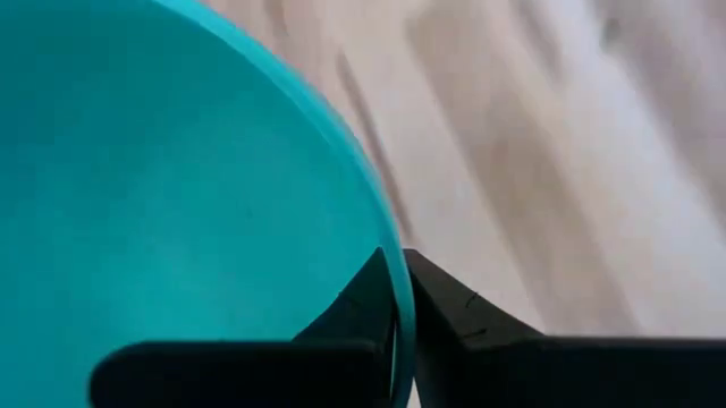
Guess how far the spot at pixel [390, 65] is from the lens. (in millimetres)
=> 262 mm
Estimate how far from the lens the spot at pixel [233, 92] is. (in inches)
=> 4.2 in
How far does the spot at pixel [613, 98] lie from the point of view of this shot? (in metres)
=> 0.199 m
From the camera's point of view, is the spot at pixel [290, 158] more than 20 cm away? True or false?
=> false
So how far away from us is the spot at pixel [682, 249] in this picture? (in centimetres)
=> 19.5 cm
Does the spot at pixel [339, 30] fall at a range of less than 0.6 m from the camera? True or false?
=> true
